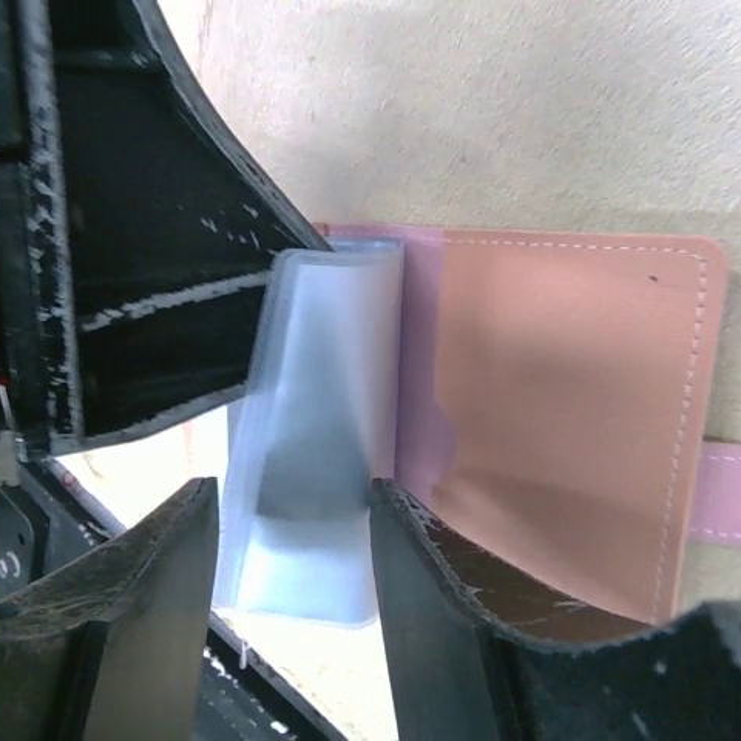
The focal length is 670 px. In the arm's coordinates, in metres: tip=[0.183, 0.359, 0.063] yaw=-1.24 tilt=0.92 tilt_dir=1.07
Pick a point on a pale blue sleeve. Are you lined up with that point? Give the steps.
Pale blue sleeve: at (314, 386)
Going straight down, the gripper lands at: (291, 498)
Gap right in the image: about 0.006 m
Gap up in the image: about 0.027 m
Image right, in the arm's axes = (cos(yaw), sin(yaw)) = (cos(-1.24), sin(-1.24)) = (0.325, -0.946)
Image up, in the arm's axes = (-sin(yaw), cos(yaw)) = (0.946, 0.325)
Move = gap right * image right + gap up * image up = 0.006 * (0.325, -0.946) + 0.027 * (0.946, 0.325) = (0.027, 0.003) m
Goal = tip + move = (0.183, 0.359) + (0.027, 0.003) = (0.210, 0.362) m
Distance to move = sqrt(0.027^2 + 0.003^2) = 0.027 m
Lined up (within 0.02 m)? 0.027 >= 0.02, so no
